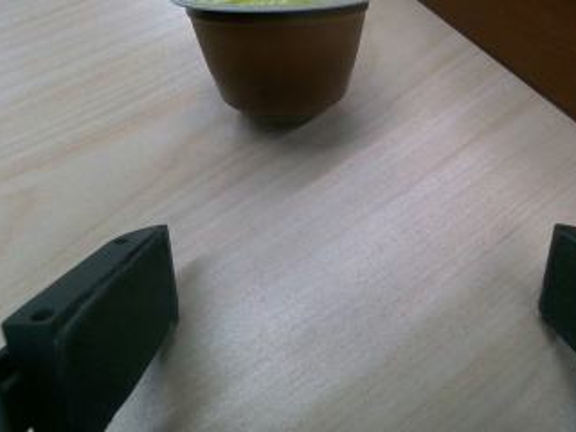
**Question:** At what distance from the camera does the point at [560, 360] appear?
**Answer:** That's 8.9 centimetres.

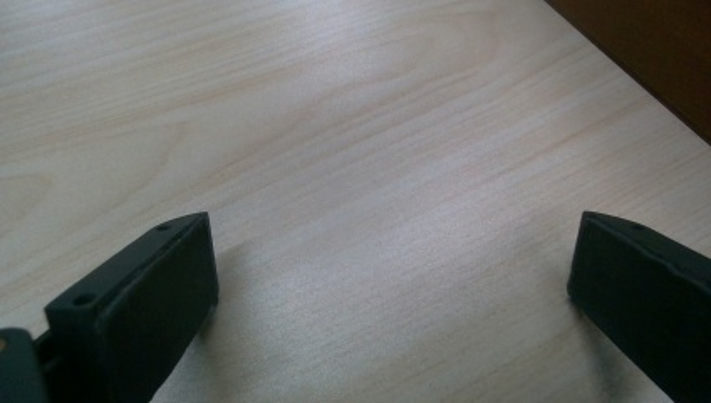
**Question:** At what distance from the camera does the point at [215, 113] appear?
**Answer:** That's 12.5 centimetres.

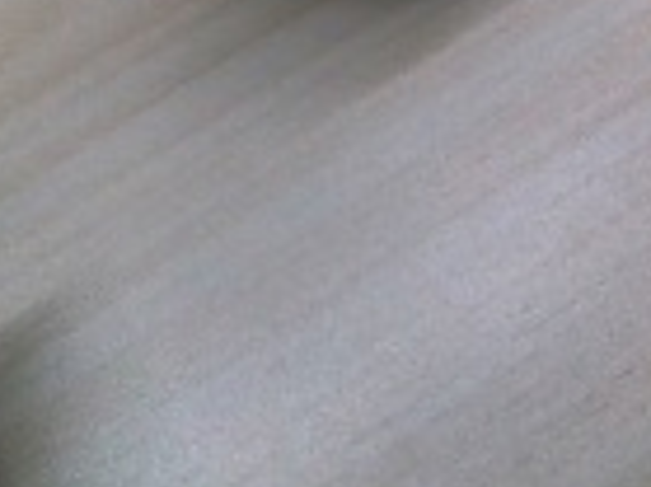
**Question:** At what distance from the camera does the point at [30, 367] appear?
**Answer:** That's 10.4 centimetres.

